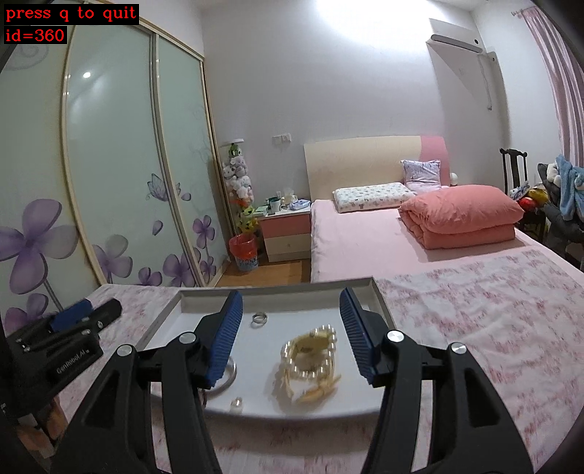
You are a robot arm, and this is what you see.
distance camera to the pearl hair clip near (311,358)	0.8 feet
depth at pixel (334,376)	0.6 feet
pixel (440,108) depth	5.6 feet
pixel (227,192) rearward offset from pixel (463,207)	4.0 feet
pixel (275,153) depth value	6.8 feet
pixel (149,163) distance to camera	3.9 feet
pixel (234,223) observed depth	7.5 feet
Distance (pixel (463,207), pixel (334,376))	3.7 feet
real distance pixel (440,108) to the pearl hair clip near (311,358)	8.5 feet
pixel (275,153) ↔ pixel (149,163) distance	4.0 feet
